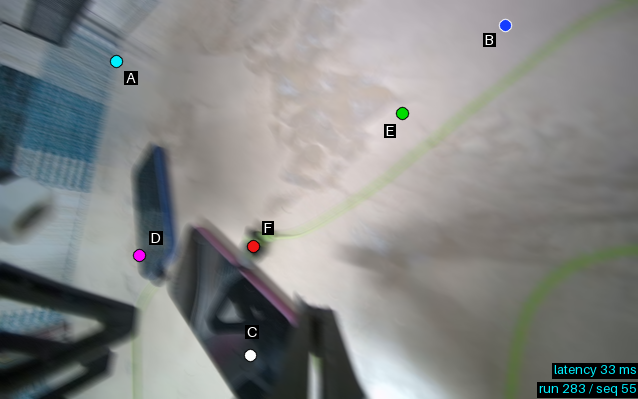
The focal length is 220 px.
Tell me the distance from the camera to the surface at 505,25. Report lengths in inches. The distance from the camera to the surface at 505,25 is 4.3 inches.
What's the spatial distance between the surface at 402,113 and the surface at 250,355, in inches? The vector from the surface at 402,113 to the surface at 250,355 has a length of 7.2 inches.
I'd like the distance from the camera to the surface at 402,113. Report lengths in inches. Looking through the camera, the surface at 402,113 is about 5.1 inches away.
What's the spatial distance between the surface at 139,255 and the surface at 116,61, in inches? The surface at 116,61 lies at a distance from the surface at 139,255 of about 19.3 inches.
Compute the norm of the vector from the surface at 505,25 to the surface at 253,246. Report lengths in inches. The surface at 253,246 lies at a distance from the surface at 505,25 of about 7.3 inches.
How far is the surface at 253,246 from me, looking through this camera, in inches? In this image, the depth of the surface at 253,246 is roughly 6.5 inches.
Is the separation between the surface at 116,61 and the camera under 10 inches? no
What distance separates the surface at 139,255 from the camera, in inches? In this image, the depth of the surface at 139,255 is roughly 11.8 inches.
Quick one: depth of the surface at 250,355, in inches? Looking through the camera, the surface at 250,355 is about 6.4 inches away.
